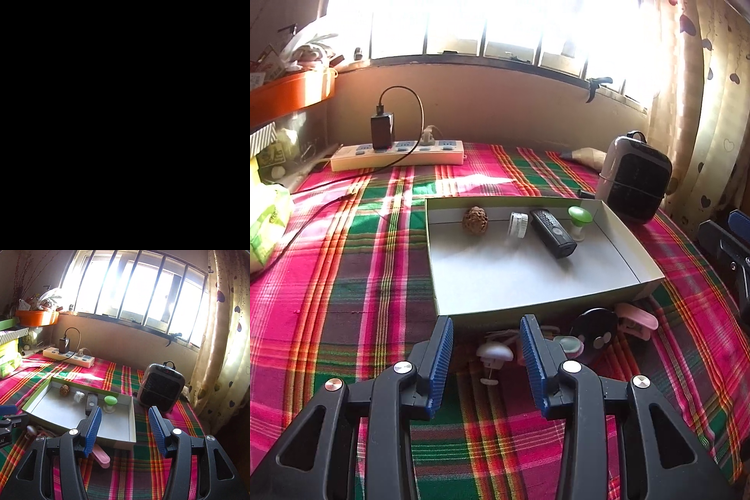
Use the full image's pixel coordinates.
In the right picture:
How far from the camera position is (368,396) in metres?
0.06

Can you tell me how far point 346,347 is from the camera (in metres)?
0.14

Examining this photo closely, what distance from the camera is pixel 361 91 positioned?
40.6 cm

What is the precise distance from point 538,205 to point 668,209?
1.425ft

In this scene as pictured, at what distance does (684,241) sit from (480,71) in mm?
587

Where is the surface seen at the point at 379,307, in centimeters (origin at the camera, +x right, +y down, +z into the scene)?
(-10.1, 4.8, 17.6)

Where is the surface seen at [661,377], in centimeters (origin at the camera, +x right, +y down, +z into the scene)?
(15.8, 11.8, 16.4)

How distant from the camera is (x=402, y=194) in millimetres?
305

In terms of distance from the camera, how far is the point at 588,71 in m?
0.48

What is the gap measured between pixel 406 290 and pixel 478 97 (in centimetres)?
51.1

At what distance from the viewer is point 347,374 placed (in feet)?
0.42

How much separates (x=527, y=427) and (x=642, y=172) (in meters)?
0.35

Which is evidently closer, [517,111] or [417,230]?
[417,230]

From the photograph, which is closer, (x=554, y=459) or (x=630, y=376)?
(x=554, y=459)

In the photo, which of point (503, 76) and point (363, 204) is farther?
point (503, 76)

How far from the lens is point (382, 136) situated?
0.35 metres

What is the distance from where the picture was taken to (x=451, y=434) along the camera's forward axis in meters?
0.12
